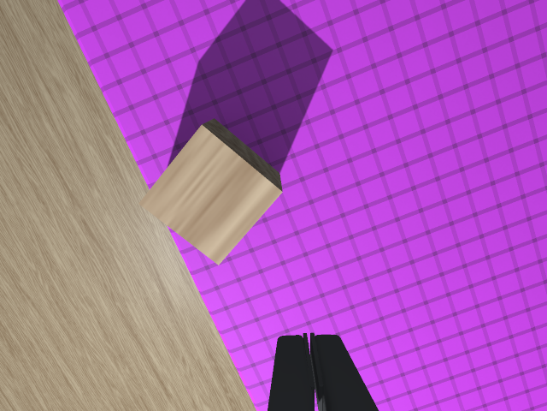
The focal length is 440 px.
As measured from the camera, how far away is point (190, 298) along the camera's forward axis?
1.030m

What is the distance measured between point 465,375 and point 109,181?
88.2 centimetres

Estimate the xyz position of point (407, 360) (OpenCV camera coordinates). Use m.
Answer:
(0.064, 0.074, 0.208)

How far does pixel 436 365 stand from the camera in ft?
0.685

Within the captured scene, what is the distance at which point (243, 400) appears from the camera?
3.616 feet

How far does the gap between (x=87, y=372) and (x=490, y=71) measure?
1151 millimetres

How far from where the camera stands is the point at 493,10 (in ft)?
0.556

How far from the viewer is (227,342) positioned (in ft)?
0.670

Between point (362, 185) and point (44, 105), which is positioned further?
point (44, 105)

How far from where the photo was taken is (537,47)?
0.173 m

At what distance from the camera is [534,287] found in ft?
0.653

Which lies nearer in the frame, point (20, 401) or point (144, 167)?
point (144, 167)

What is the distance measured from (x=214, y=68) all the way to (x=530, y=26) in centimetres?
12.5

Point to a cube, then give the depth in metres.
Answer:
(214, 191), 0.150 metres

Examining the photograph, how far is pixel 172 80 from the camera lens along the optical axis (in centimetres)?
17.4

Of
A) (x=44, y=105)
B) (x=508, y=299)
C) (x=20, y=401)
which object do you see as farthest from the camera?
(x=20, y=401)

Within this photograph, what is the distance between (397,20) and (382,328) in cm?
13.3

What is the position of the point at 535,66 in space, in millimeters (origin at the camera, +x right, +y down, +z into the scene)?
(105, -55, 175)
